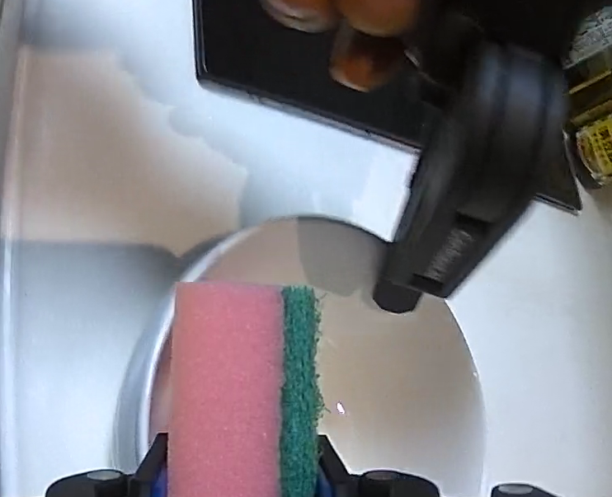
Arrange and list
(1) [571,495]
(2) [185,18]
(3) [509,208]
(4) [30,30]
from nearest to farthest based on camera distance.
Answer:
(3) [509,208]
(4) [30,30]
(2) [185,18]
(1) [571,495]

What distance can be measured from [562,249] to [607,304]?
0.297 feet

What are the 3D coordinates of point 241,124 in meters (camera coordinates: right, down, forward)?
(-0.035, -0.069, 0.335)

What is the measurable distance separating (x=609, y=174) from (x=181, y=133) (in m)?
0.479

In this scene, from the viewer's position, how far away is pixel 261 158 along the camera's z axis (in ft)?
1.102

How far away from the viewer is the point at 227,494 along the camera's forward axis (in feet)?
0.378

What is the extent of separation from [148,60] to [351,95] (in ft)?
0.451

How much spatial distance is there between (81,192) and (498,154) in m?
0.190

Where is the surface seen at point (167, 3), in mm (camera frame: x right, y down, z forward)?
(-77, -143, 331)

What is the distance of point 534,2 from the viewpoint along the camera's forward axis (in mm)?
127

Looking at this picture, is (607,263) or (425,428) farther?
(607,263)

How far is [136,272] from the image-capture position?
26.9 cm

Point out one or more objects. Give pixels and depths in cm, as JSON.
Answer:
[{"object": "sponge", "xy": [243, 436], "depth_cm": 11.8}]

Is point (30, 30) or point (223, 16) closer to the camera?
point (30, 30)

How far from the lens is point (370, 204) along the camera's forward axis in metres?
0.378

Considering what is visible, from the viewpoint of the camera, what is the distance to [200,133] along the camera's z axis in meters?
0.315

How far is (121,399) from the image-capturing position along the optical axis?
0.797 ft

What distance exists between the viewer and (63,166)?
0.860ft
